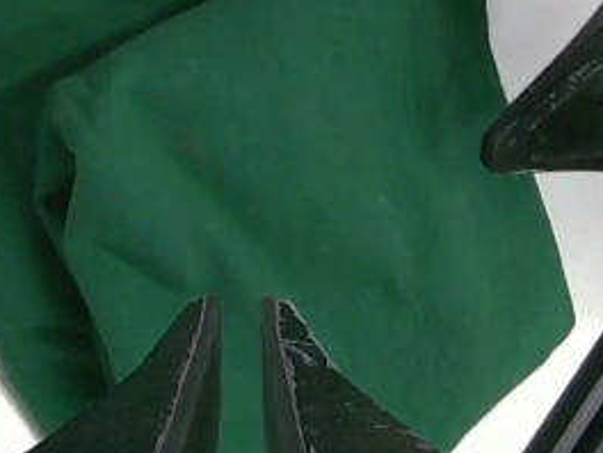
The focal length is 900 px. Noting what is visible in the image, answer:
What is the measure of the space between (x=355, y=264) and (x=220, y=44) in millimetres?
83

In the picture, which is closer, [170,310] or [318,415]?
[318,415]

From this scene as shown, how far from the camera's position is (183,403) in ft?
0.32

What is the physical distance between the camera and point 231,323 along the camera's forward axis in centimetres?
25.3

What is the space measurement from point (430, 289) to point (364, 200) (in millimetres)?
46

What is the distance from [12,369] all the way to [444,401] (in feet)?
0.51

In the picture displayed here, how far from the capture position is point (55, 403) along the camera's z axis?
0.25 m

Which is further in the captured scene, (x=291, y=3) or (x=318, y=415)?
(x=291, y=3)

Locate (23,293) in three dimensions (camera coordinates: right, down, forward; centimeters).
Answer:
(-7.8, 1.9, 24.1)

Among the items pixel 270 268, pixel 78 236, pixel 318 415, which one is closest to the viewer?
pixel 318 415

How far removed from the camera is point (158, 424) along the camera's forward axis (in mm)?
91

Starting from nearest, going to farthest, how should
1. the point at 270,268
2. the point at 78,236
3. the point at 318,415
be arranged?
the point at 318,415, the point at 78,236, the point at 270,268

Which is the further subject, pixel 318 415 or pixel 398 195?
pixel 398 195

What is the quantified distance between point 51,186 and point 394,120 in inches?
4.70

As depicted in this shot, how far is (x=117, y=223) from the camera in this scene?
229mm

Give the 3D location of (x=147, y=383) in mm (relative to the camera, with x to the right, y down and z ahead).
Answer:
(-18, 18, 102)

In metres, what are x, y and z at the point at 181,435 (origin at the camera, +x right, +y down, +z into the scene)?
(-0.013, 0.021, 0.089)

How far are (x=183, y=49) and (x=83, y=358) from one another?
0.301 feet

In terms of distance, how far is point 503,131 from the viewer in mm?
282

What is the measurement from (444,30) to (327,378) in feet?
0.76

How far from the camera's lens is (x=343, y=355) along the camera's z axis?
28.9 cm

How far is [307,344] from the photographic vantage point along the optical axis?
120 mm

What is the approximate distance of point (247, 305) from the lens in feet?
0.84
